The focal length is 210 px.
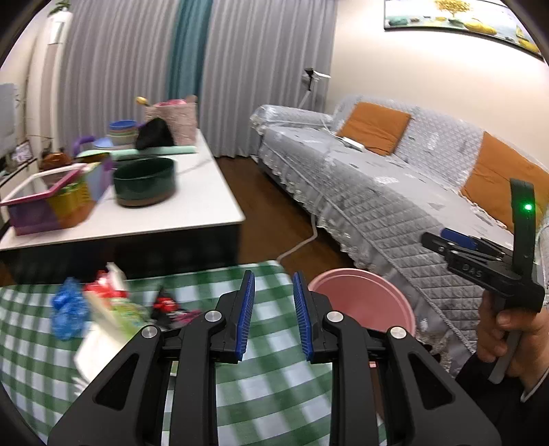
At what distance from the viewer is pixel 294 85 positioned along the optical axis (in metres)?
1.92

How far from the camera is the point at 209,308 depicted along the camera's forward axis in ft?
0.97

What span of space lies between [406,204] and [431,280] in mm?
250

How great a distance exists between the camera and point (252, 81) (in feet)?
5.72

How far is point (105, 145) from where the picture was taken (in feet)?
1.84

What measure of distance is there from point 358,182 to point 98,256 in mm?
817

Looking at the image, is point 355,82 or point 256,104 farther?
point 256,104

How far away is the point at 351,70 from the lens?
1589 millimetres

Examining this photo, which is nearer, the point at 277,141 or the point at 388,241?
the point at 388,241

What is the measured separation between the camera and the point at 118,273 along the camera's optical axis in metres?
0.23

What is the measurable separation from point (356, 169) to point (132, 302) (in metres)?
0.81

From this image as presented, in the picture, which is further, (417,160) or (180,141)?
(417,160)

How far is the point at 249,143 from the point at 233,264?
6.473 feet

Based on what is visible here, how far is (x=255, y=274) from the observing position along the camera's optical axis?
375mm

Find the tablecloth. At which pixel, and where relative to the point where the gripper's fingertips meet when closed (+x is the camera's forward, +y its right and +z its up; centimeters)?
(275, 384), offset (7.8, 0.1, -16.7)

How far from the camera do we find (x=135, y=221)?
0.962ft

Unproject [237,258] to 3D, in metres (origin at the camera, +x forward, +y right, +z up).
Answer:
(0.383, -0.068, -0.065)

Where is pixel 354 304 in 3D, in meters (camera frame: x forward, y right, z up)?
(0.488, 0.205, -0.208)
